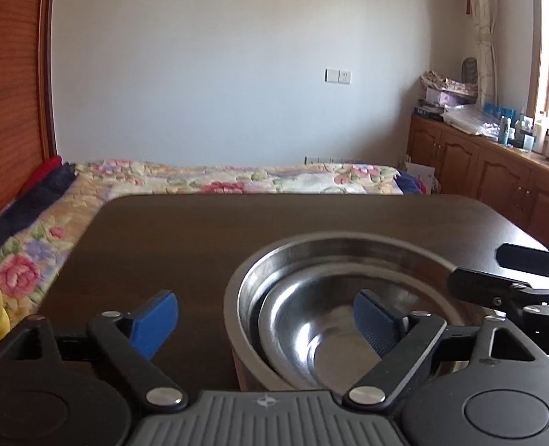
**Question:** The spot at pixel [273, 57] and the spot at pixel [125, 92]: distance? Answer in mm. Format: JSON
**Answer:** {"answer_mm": 947}

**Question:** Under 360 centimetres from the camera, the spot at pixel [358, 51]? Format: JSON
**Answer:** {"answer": true}

